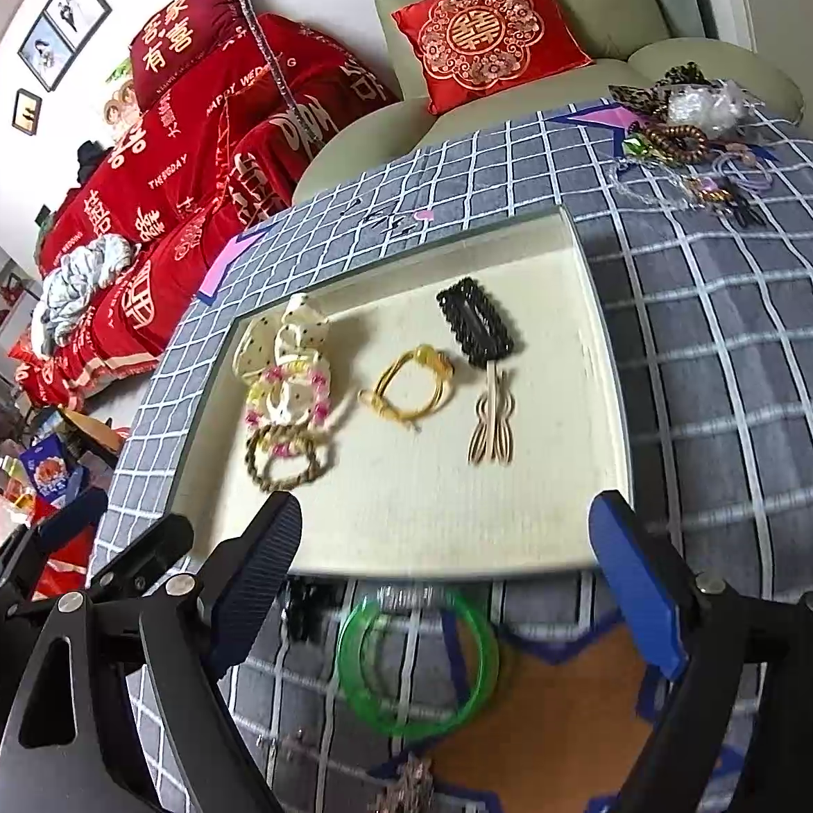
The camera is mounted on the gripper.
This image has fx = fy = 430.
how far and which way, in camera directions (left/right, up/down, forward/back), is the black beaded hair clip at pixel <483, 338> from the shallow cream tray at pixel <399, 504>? 1.8 in to the right, then 3.5 in up, then 1.1 in forward
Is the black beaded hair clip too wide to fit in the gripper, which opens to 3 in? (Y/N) N
